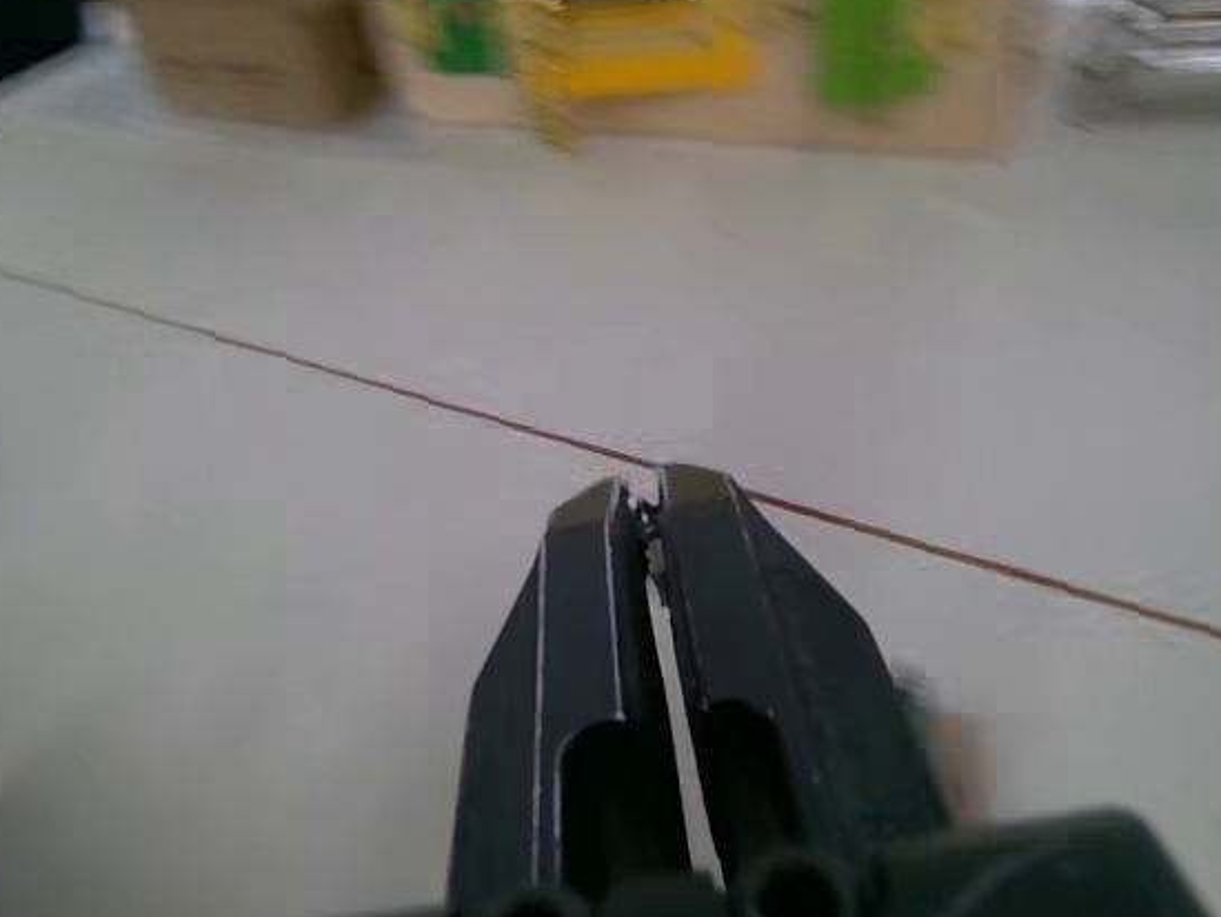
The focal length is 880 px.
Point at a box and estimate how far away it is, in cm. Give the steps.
Position in the image: (453, 25)
Opposite edges: (380, 44), (1028, 44)
Size in the image = 1028 - 380 = 648 px
True size: about 28.5 cm
Depth = focal length * true size / size in the image = 880 * 28.5 / 648 = 38.7 cm
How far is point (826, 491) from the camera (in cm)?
21.9
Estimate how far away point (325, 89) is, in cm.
43.8
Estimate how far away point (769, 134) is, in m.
0.353
